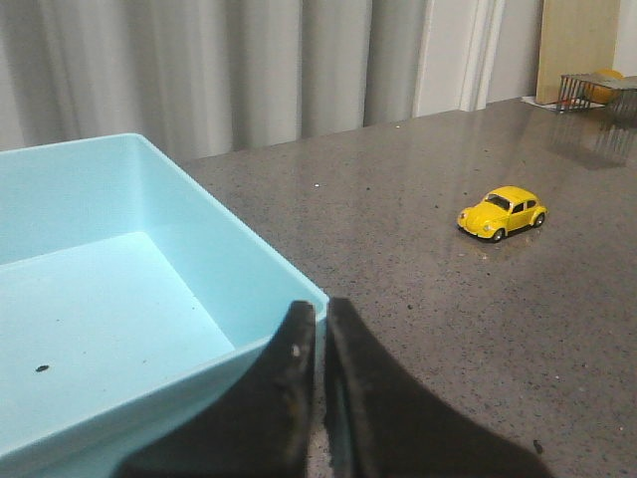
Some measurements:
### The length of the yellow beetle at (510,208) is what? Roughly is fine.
0.09 m

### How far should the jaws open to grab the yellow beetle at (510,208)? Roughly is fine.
0.05 m

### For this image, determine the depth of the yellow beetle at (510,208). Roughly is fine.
0.52 m

